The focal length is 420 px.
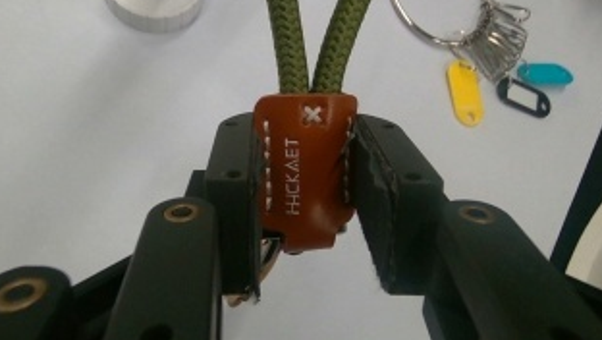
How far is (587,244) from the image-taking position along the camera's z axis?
1.278 feet

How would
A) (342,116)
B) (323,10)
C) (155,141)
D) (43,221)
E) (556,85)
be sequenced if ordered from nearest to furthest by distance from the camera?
(342,116) < (43,221) < (155,141) < (323,10) < (556,85)

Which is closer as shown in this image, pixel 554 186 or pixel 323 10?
pixel 323 10

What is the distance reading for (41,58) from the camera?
8.64 inches

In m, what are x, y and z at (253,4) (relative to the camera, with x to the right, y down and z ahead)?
(-0.031, -0.107, 0.266)

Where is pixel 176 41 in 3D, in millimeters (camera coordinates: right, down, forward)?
(-75, -77, 245)

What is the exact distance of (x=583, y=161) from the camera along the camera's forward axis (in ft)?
1.056

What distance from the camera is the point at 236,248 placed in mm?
81

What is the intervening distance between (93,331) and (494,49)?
324 mm

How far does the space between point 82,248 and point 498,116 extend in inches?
11.11

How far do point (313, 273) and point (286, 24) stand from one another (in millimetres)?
166

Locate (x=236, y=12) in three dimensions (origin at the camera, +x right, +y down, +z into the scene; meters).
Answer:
(-0.041, -0.100, 0.261)

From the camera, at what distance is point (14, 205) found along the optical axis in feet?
0.658

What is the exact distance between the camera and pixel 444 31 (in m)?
0.310

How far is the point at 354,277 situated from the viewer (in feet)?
0.809

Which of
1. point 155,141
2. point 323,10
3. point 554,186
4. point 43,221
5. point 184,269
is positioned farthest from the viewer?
point 554,186

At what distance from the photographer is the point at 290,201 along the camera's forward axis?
4.24 inches

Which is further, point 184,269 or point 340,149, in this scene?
point 340,149

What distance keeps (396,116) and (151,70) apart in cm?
15.7

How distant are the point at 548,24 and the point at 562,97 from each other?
6.4 cm

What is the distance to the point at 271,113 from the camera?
0.338ft

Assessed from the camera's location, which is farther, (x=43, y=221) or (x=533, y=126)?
(x=533, y=126)
